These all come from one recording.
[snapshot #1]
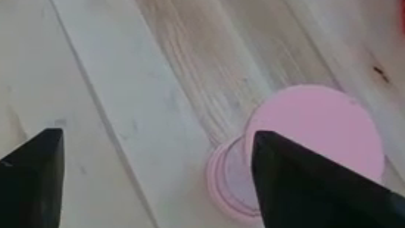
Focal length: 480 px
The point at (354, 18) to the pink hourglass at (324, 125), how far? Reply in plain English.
Measured in 3D, the distance from the point at (354, 18) to the pink hourglass at (324, 125) is 0.144m.

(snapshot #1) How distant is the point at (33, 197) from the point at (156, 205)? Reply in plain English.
The estimated distance from the point at (33, 197) to the point at (156, 205) is 0.175m.

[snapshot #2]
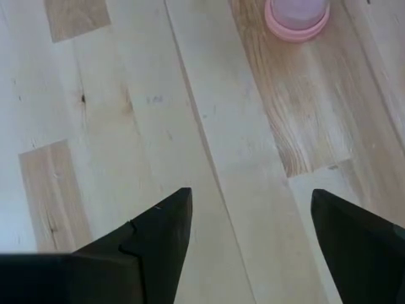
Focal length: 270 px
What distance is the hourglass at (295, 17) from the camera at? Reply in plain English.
The hourglass at (295, 17) has a depth from the camera of 0.189m.

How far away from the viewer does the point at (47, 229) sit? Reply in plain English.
The scene depth at the point at (47, 229) is 0.197m.

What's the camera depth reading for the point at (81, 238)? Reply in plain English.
The image puts the point at (81, 238) at a depth of 0.192m.

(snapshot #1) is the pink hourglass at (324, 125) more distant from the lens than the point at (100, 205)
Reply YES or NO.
NO

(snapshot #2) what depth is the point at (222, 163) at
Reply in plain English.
The camera's distance to the point at (222, 163) comes out to 0.184m.

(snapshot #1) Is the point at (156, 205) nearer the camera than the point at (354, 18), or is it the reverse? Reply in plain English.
Of the point at (156, 205) and the point at (354, 18), nearest the camera position is the point at (156, 205).

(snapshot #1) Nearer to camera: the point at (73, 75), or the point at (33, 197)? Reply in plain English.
Between the point at (73, 75) and the point at (33, 197), the one more in the foreground is the point at (33, 197).

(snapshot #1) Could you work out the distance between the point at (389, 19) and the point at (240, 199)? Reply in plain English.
A straight line from the point at (389, 19) to the point at (240, 199) would be 0.139m long.

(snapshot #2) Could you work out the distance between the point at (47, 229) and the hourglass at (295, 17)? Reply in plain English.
The distance separating the point at (47, 229) and the hourglass at (295, 17) is roughly 0.228m.

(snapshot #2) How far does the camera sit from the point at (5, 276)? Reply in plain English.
In camera coordinates, the point at (5, 276) has a depth of 0.038m.

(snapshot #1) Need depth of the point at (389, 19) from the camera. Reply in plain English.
The scene depth at the point at (389, 19) is 0.291m.

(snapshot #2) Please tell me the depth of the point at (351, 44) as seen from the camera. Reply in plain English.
The z-distance from the camera to the point at (351, 44) is 0.180m.

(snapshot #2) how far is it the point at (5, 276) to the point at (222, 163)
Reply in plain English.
The vector from the point at (5, 276) to the point at (222, 163) has a length of 0.151m.

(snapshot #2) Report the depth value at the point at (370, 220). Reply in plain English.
The point at (370, 220) appears at a camera distance of 0.073m.

